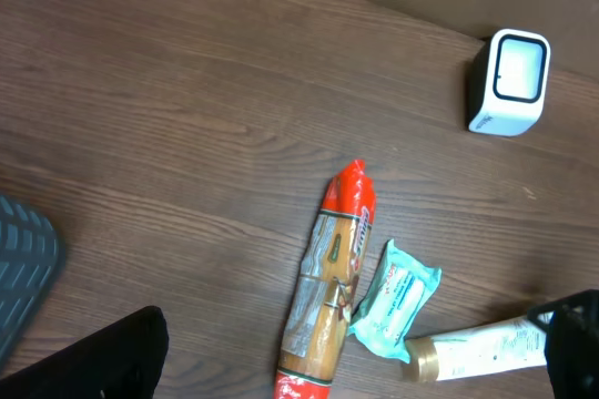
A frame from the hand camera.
Shift the hand to face the gold cap: how much over and up or down? Round it.
8cm right, 28cm down

how far in front of the tool tip is the gold cap, along the approach
Round it.
Roughly 21cm

